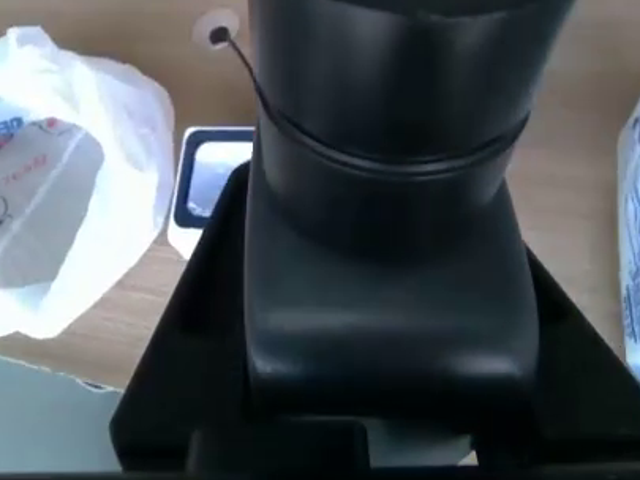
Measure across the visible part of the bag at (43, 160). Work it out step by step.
Actual size ≈ 25.3 cm
Opposite edges: (14, 330), (63, 50)
Apparent size = sqrt((63 - 14)^2 + (330 - 50)^2) = 284 px
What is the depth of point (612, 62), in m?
0.474
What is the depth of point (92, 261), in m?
0.416
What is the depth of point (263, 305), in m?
0.070
